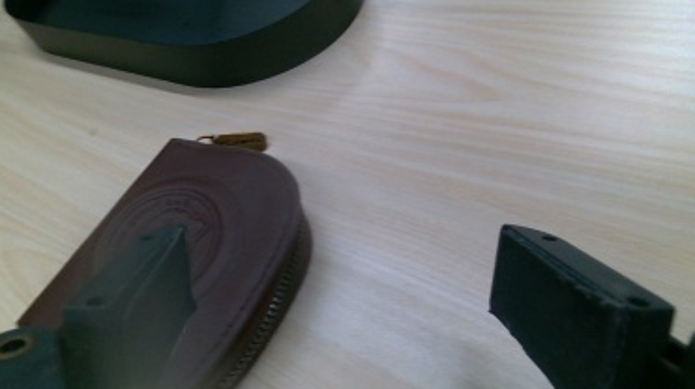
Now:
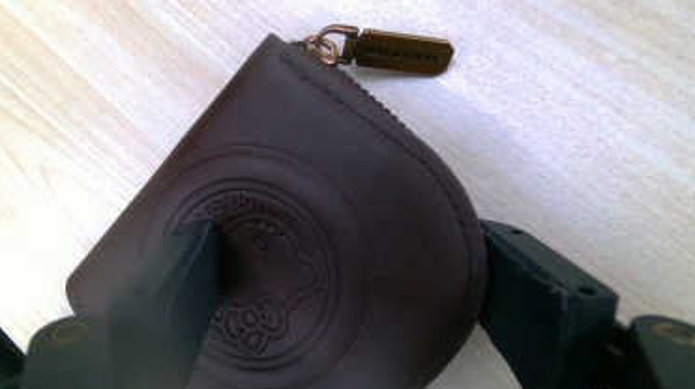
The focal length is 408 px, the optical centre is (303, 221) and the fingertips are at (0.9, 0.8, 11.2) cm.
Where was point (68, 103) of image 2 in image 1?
[40, 208]
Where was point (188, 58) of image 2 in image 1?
[125, 170]
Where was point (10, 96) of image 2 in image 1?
out of view
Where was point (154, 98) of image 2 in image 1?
[100, 192]
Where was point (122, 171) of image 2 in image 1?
[70, 237]
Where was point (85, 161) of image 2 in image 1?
[42, 239]
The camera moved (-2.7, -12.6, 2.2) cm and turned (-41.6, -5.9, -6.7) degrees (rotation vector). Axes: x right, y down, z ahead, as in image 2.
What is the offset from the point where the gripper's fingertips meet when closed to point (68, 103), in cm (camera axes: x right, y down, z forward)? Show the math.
In image 1: (40, 208)
Lens distortion: small
Without the rotation = (40, 208) rotated by (41.6, 5.9, 6.7) degrees = (33, -195)
Parallax in y = -195 - 103 = -298 px
Pixels from centre = -195 - 221 = -416 px
Depth = (focal length * move down - pixels from centre * move ahead) / parallax = (408 * (-12.6) - (-416) * 2.2) / (-298) = (-5140.8 - (-915.2)) / (-298) = -4225.6 / (-298) = 14.2 cm
Right of the camera ~ -8.3 cm
Down from the camera ~ -4.2 cm
Offset = (right, down, depth) - fingertips = (-8.3, -4.2, 14.2) - (0.9, 0.8, 11.2) = (-9.2, -5.0, 3.0) cm
If I closed now, would that point be between the fingertips? no
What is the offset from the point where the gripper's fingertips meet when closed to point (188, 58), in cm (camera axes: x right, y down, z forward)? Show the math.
In image 1: (125, 170)
Lens distortion: small
Without the rotation = (125, 170) rotated by (41.6, 5.9, 6.7) degrees = (131, -263)
Parallax in y = -263 - 58 = -321 px
Pixels from centre = -263 - 221 = -484 px
Depth = (focal length * move down - pixels from centre * move ahead) / parallax = (408 * (-12.6) - (-484) * 2.2) / (-321) = (-5140.8 - (-1064.8)) / (-321) = -4076 / (-321) = 12.7 cm
Right of the camera = (x - centre x) * depth / focal length = (188 - 303) * 12.7 / 408 = -3.6 cm
Down from the camera = (y - centre y) * depth / focal length = (58 - 221) * 12.7 / 408 = -5.1 cm
Offset = (right, down, depth) - fingertips = (-3.6, -5.1, 12.7) - (0.9, 0.8, 11.2) = (-4.5, -5.9, 1.5) cm
If I closed now, would that point be between the fingertips? no
